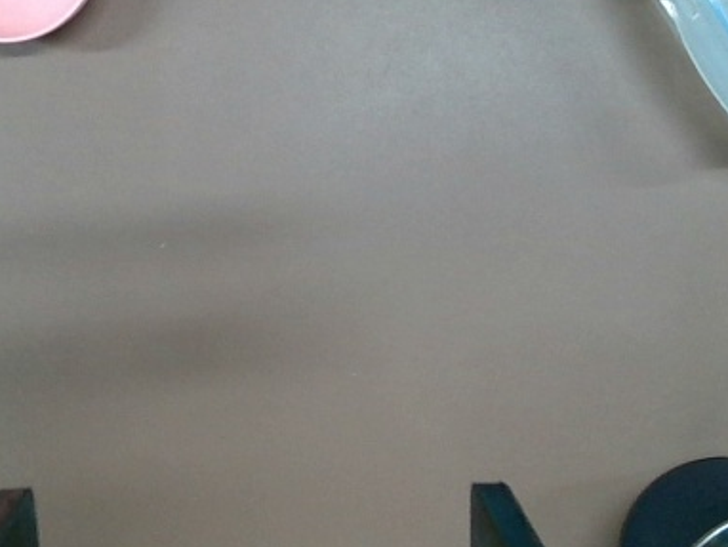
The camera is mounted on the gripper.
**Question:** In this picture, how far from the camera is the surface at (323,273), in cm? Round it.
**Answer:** 57 cm

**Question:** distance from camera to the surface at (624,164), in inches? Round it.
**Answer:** 22 in

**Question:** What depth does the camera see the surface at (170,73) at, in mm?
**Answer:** 529 mm

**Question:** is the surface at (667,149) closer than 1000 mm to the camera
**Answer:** Yep

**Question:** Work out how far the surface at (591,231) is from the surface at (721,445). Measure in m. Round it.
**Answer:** 0.21 m

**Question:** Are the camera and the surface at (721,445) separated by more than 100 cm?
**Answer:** Nope

